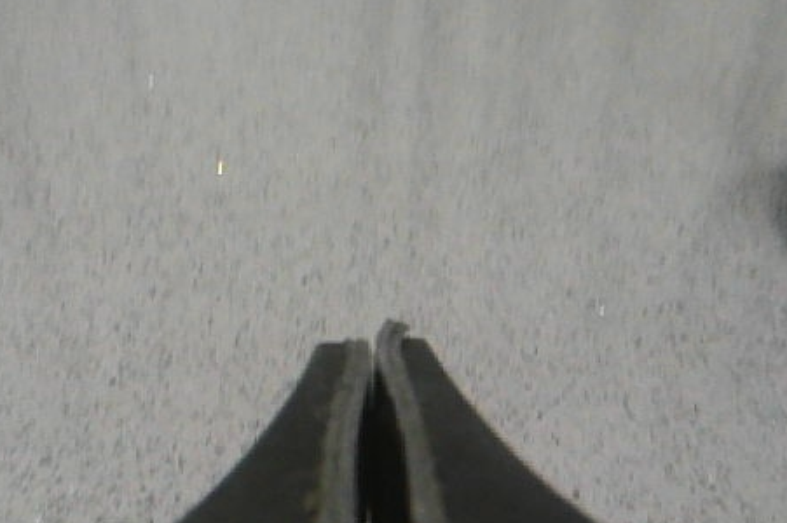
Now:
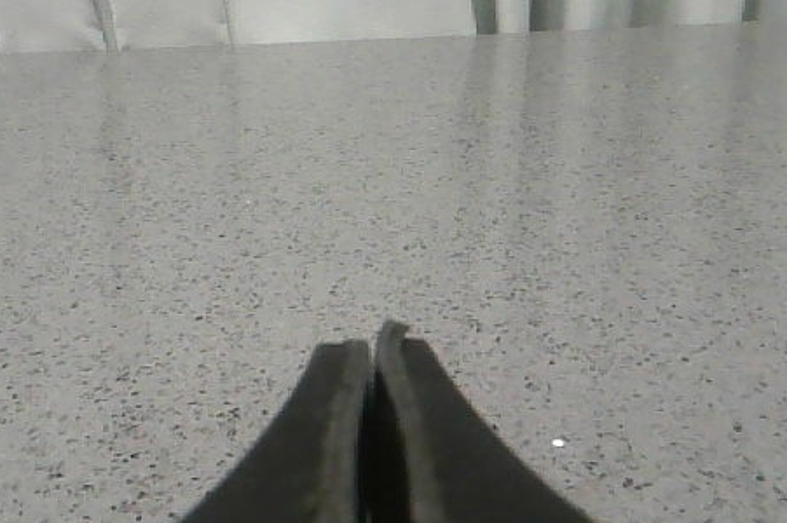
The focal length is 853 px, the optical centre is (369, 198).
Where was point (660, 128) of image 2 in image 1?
[547, 94]
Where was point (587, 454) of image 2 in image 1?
hidden
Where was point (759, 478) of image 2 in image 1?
out of view
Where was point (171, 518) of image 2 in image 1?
out of view
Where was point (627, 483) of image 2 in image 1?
out of view
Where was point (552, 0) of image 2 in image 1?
out of view
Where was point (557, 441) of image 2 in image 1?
hidden
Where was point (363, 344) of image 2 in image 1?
on the gripper
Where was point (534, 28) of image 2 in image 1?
out of view
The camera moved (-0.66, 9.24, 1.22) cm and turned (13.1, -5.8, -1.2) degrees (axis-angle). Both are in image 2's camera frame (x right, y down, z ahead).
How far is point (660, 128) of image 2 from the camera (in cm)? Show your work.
Same point in image 1: (547, 94)
Lens distortion: small
With the camera's turn undone = (547, 94) rotated by (-13.1, 5.8, 1.2) degrees = (640, 295)
Parallax in y = 295 - 128 = 167 px
Pixels from centre = 295 - 198 = 97 px
Depth = (focal length × move down - pixels from centre × move ahead) / parallax = (853 × 9.24 - 97 × 1.22) / 167 = (7881.72 - 118.34) / 167 = 7763.38 / 167 = 46.5 cm
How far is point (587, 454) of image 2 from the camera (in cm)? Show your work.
Same point in image 1: hidden, so can't triangulate
Depth ≈ 22.9 cm
